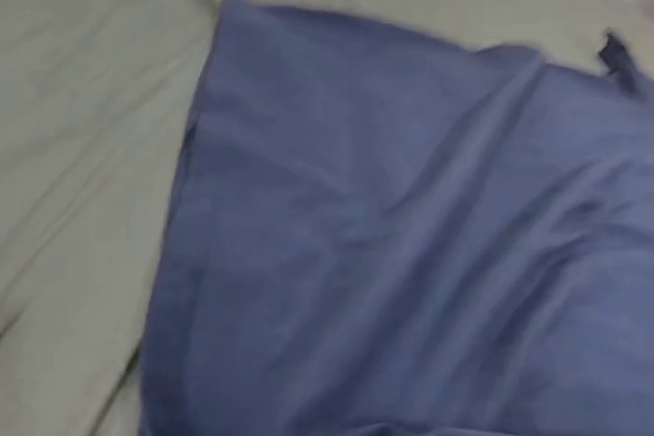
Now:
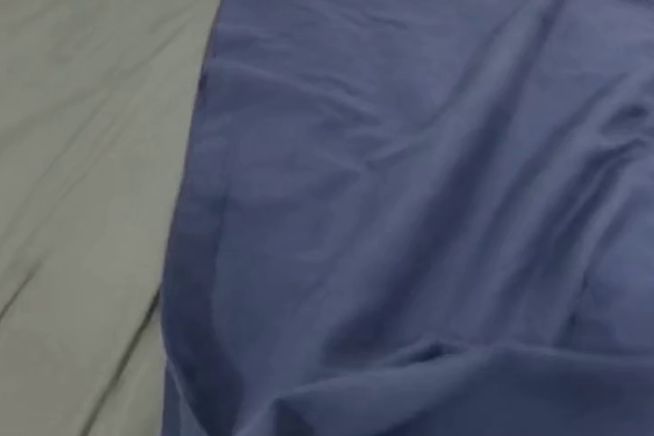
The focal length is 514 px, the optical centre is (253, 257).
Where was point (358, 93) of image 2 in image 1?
[335, 172]
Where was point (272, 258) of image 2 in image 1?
[244, 333]
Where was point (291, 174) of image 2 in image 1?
[266, 249]
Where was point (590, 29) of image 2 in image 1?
[556, 118]
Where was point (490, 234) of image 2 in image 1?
[443, 327]
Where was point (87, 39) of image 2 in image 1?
[76, 73]
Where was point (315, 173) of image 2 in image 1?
[288, 251]
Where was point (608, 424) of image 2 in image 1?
out of view
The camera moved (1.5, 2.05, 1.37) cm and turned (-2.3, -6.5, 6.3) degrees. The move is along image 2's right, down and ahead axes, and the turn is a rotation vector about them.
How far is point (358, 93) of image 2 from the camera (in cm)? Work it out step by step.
Match in image 1: (335, 172)
Lens distortion: too large to triangulate
Depth: about 25.0 cm
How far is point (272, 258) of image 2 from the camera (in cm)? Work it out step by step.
Match in image 1: (244, 333)
Lens distortion: small
With the camera's turn undone = (244, 333) rotated by (2.3, 6.5, -6.3) degrees = (310, 310)
Parallax in y = 310 - 258 = 52 px
Pixels from centre = 310 - 257 = 53 px
Depth = (focal length * move down - pixels from centre * move ahead) / parallax = (514 * 2.05 - 53 * 1.37) / 52 = (1053.7 - 72.61) / 52 = 981.09 / 52 = 18.9 cm
